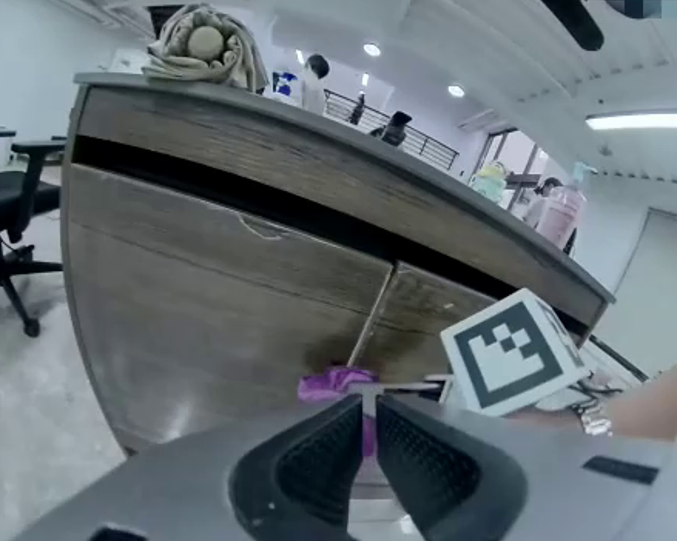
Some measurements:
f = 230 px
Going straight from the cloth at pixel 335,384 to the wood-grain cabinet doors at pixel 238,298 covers 133 mm.
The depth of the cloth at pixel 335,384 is 231 mm.
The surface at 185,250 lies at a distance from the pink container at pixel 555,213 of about 529 mm.
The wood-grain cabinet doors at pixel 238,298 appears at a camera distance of 220 mm.
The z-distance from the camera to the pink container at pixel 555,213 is 297 mm.
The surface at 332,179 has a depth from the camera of 184 mm.
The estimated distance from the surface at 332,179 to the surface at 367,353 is 184 mm.
